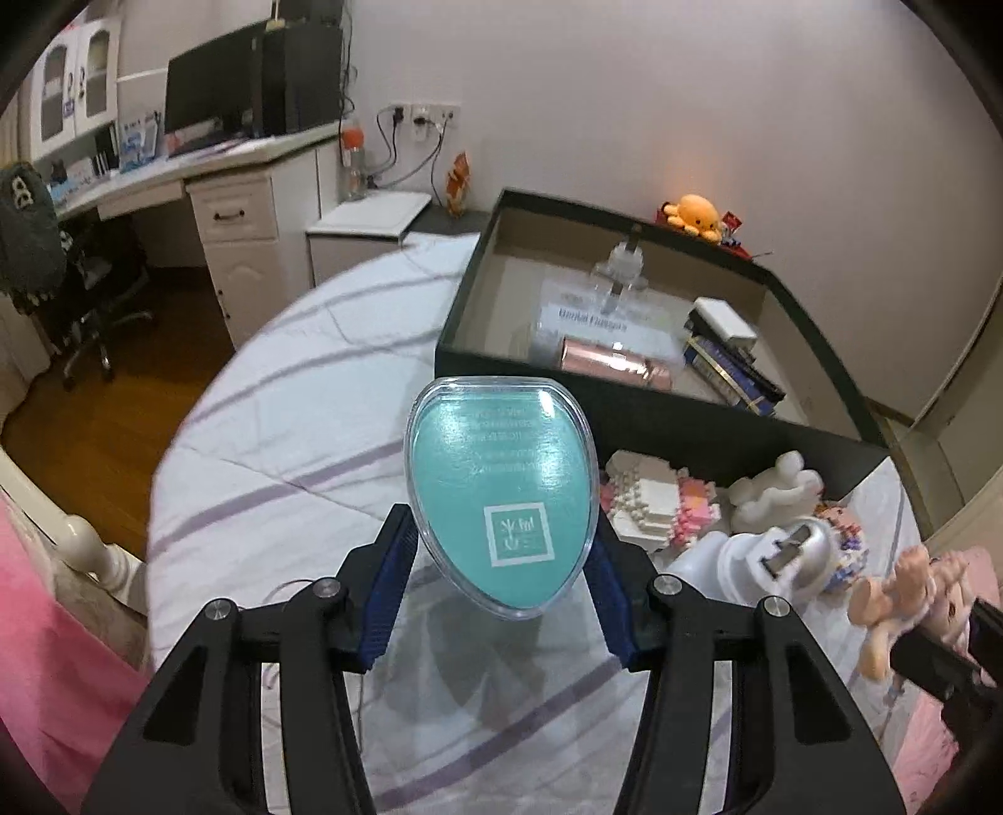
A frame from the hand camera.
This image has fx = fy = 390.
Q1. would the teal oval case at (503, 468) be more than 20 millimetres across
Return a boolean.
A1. True

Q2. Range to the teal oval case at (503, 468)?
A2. 10.0 centimetres

